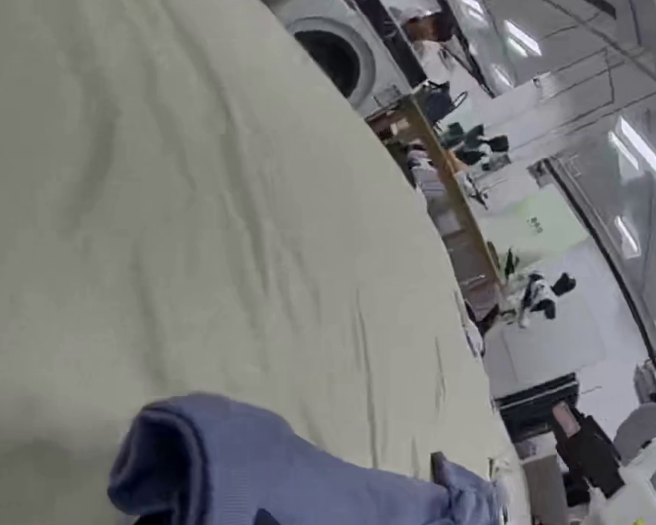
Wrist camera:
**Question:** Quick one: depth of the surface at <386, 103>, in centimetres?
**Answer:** 172 centimetres

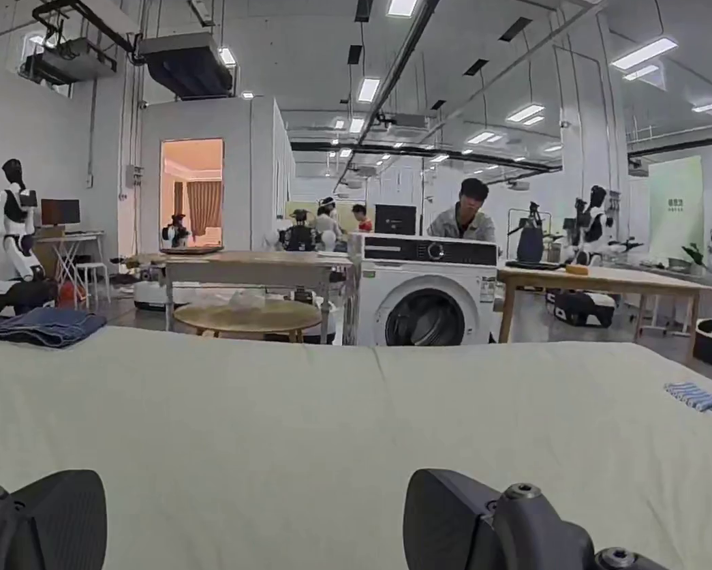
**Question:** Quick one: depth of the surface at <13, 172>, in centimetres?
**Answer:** 246 centimetres

